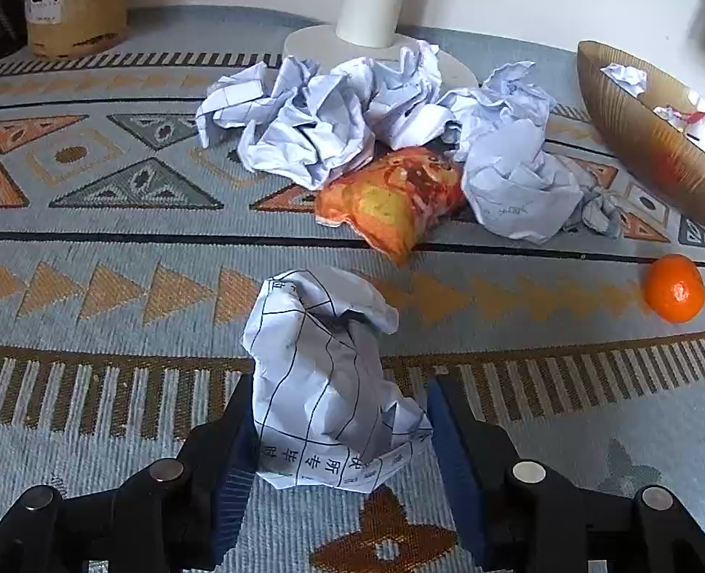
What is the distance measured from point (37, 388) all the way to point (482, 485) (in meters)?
0.14

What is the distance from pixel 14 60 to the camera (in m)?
0.27

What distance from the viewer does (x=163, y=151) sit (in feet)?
0.70

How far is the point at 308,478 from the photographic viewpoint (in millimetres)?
102

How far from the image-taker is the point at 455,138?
22.7cm

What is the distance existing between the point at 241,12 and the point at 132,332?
34.6 cm

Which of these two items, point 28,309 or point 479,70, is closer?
point 28,309

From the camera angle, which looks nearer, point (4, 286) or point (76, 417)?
point (76, 417)

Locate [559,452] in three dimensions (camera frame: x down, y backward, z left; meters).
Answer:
(0.062, -0.145, -0.076)

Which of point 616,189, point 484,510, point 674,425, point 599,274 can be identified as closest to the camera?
point 484,510

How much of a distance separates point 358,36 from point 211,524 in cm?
35.4

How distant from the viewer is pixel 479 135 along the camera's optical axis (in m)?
0.20

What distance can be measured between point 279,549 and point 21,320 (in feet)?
0.40

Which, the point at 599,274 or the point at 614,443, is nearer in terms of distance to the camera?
the point at 614,443

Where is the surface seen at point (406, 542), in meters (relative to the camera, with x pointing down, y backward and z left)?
(0.076, -0.117, -0.016)

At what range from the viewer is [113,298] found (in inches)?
5.98

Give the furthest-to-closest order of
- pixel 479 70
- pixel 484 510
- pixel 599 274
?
pixel 479 70 → pixel 599 274 → pixel 484 510

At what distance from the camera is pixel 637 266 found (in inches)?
9.17

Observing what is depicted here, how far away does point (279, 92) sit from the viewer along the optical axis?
197 mm

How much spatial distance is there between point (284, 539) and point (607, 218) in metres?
0.24

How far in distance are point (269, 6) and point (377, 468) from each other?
413mm

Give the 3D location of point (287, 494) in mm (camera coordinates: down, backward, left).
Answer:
(61, -121, 19)

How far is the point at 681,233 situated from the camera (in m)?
0.28
